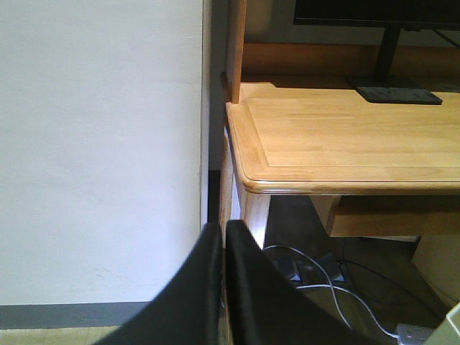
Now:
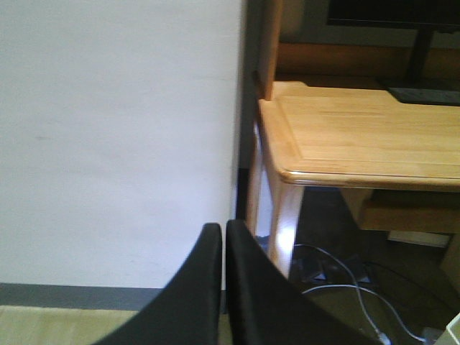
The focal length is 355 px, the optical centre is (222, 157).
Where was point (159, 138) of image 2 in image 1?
[121, 145]
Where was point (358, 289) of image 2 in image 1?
[332, 288]
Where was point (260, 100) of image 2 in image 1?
[227, 104]
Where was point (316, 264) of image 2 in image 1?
[291, 265]
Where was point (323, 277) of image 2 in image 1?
[298, 278]
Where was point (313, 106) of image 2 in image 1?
[280, 108]
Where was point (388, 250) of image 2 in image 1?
[361, 247]
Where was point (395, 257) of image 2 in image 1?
[368, 254]
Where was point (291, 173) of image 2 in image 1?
[256, 182]
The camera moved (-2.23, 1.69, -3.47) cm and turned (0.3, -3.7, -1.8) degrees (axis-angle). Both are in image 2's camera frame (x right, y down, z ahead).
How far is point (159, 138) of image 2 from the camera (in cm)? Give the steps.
In image 1: (121, 145)
Lens distortion: small
Corrected for the turn = (121, 145) rotated by (-0.3, 3.7, 1.8) degrees = (146, 144)
Parallax in x = 146 - 159 = -13 px
Pixels from centre = 146 - 222 = -76 px
Depth = (focal length * move right - pixels from centre * move ahead) / parallax = (355 * (-2.23) - (-76) * (-3.47)) / (-13) = (-791.65 - 263.72) / (-13) = -1055.37 / (-13) = 81.2 cm
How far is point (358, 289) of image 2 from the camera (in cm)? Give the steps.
In image 1: (332, 288)
Lens distortion: small
Corrected for the turn = (332, 288) rotated by (-0.3, 3.7, 1.8) degrees = (354, 297)
Parallax in y = 297 - 289 = 8 px, too small to triangulate
Estimated depth: about 125.8 cm
